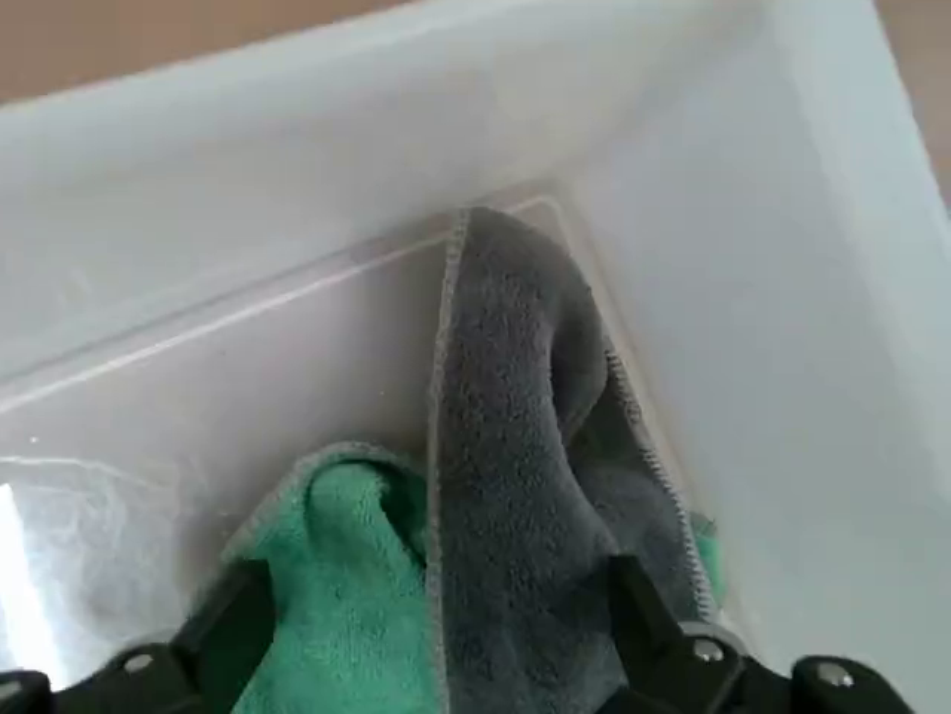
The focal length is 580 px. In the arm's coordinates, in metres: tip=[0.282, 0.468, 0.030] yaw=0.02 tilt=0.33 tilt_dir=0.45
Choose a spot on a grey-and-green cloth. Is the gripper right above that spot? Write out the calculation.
Grey-and-green cloth: at (513, 448)
Where the gripper would land: (446, 560)
Gap right in the picture ≈ 0.012 m
Gap up in the picture ≈ 0.033 m
Picture right, in the arm's axes = (cos(yaw), sin(yaw)) = (cos(0.02), sin(0.02)) = (1.000, 0.020)
Picture up, in the arm's axes = (-sin(yaw), cos(yaw)) = (-0.020, 1.000)
Move = gap right · picture right + gap up · picture up = 0.012 · (1.000, 0.020) + 0.033 · (-0.020, 1.000) = (0.011, 0.033) m
New position = tip + move = (0.282, 0.468) + (0.011, 0.033) = (0.293, 0.501) m
Length of the move = √(0.011² + 0.033²) = 0.035 m
Lined up (within 0.02 m)? 0.035 ≥ 0.02, so no
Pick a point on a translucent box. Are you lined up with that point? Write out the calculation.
Translucent box: at (269, 149)
Where the gripper would land: (446, 560)
Gap right in the picture ≈ -0.042 m
Gap up in the picture ≈ 0.089 m
Picture right, in the arm's axes = (cos(yaw), sin(yaw)) = (cos(0.02), sin(0.02)) = (1.000, 0.020)
Picture up, in the arm's axes = (-sin(yaw), cos(yaw)) = (-0.020, 1.000)
Move = gap right · picture right + gap up · picture up = -0.042 · (1.000, 0.020) + 0.089 · (-0.020, 1.000) = (-0.044, 0.088) m
New position = tip + move = (0.282, 0.468) + (-0.044, 0.088) = (0.238, 0.556) m
Length of the move = √((-0.044)² + 0.088²) = 0.098 m
Lined up (within 0.02 m)? 0.098 ≥ 0.02, so no
